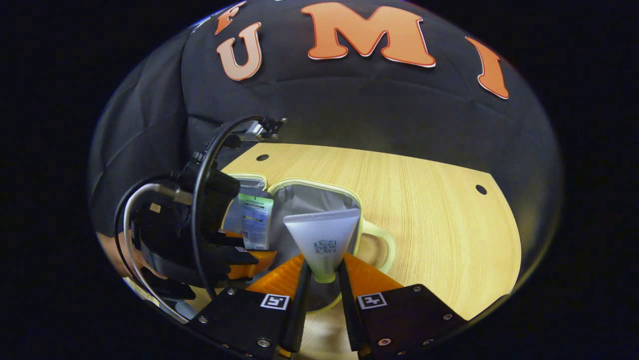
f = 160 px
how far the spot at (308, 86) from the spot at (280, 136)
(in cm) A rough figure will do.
26 centimeters
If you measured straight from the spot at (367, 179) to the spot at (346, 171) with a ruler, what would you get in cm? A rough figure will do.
7 centimeters
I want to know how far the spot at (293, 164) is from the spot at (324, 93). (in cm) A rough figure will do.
28 centimeters
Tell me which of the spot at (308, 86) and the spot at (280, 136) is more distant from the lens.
the spot at (280, 136)
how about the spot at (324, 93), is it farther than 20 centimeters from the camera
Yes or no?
yes
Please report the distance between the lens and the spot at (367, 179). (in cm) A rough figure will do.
44 centimeters
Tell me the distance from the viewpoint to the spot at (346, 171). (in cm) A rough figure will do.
47 centimeters
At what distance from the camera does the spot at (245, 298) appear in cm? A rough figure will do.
7 centimeters
